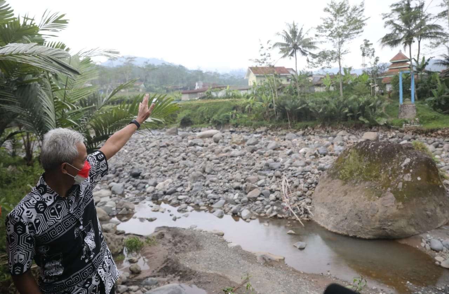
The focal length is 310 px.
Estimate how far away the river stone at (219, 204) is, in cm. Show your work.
Opposite edges: (213, 207), (225, 199)
Real size ≈ 35.2 cm
Apparent size = √((225 - 213)² + (207 - 199)²) = 14 px
Distance from the camera = focal length × real size / apparent size = 310 × 35.2 / 14 = 779.4 cm
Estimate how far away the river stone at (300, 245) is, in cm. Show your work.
Opposite edges: (293, 244), (306, 246)
Real size ≈ 22.7 cm
Apparent size = √((306 - 293)² + (246 - 244)²) = 13 px
Distance from the camera = focal length × real size / apparent size = 310 × 22.7 / 13 = 541.3 cm
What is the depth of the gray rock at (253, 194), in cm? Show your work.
Opposite edges: (247, 197), (260, 190)
Real size ≈ 36.7 cm
Apparent size = √((260 - 247)² + (197 - 190)²) = 15 px
Distance from the camera = focal length × real size / apparent size = 310 × 36.7 / 15 = 758.5 cm
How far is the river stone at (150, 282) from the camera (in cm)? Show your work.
Opposite edges: (142, 281), (158, 281)
Real size ≈ 22.5 cm
Apparent size = 158 - 142 = 16 px
Distance from the camera = focal length × real size / apparent size = 310 × 22.5 / 16 = 435.9 cm
